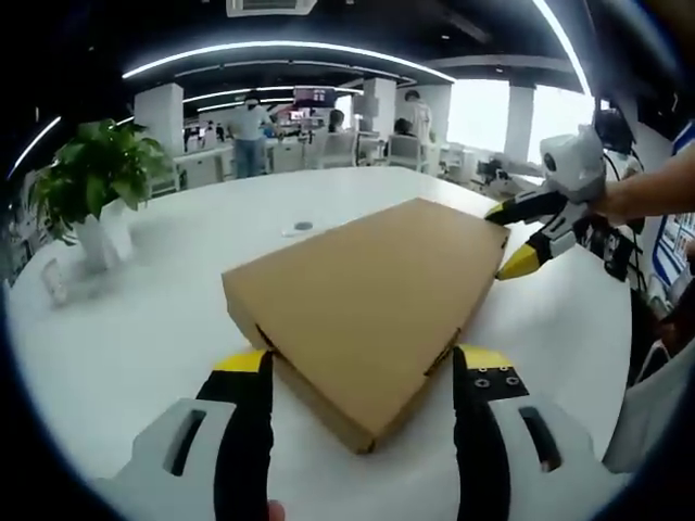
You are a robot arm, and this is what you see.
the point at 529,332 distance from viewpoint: 8.6 in
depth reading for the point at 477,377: 3.0 in
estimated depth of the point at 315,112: 117.7 in
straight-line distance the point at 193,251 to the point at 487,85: 234.0 in
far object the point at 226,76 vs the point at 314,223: The point at 226,76
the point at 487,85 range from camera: 140.6 in
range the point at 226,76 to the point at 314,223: 244.2 in
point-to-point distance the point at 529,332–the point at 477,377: 9.0 in
